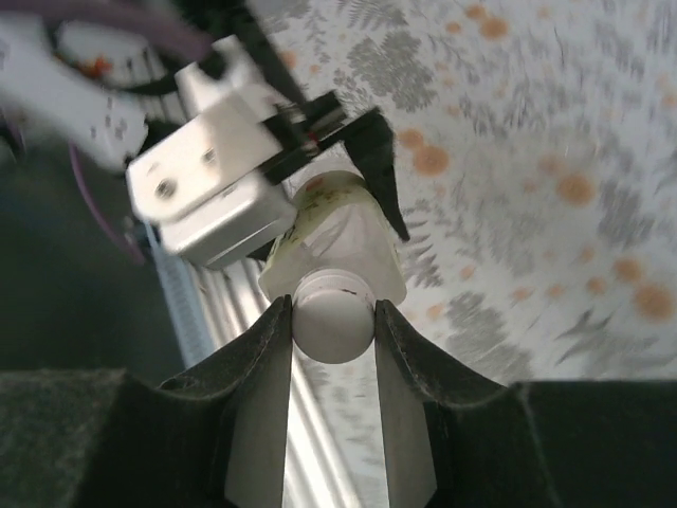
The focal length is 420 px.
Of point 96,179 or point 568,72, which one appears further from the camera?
point 96,179

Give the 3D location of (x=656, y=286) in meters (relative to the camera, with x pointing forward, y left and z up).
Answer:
(0.440, -0.337, -0.036)

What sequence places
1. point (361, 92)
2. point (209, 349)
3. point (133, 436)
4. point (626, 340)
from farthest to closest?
point (361, 92) > point (209, 349) > point (626, 340) > point (133, 436)

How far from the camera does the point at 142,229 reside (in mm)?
592

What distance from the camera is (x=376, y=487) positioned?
0.435 metres

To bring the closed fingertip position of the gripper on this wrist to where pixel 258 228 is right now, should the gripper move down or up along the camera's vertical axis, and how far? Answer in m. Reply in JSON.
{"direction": "up", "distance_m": 0.027}

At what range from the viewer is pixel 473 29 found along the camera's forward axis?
58.3cm

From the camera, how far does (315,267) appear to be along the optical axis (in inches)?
6.65

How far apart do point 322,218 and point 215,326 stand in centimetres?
39.3

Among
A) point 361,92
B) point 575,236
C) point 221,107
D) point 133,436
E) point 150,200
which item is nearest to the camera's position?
point 133,436

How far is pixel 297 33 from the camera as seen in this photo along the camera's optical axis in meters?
0.645

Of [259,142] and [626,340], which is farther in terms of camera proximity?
[626,340]

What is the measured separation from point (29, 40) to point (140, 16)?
36.4cm

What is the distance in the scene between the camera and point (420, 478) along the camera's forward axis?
0.064 m

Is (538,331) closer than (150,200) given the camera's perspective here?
No

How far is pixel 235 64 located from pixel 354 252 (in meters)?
0.088

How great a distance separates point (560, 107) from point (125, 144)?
513 mm

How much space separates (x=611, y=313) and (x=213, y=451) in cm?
49.3

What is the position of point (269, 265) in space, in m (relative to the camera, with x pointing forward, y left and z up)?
(0.180, 0.031, -0.006)

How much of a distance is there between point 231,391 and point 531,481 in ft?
0.154

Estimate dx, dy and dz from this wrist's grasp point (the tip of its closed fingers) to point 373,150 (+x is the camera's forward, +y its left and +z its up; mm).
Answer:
(36, -17, 64)

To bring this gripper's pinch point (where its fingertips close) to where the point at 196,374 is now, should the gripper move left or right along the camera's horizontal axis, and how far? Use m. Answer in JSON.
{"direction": "left", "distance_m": 0.026}

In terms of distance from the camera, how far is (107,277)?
0.578 m

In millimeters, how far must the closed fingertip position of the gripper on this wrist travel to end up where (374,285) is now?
30

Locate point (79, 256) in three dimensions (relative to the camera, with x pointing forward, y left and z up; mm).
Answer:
(598, 378, -6)

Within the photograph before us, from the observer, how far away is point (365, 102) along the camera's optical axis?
0.581 meters

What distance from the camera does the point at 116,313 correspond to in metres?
0.558
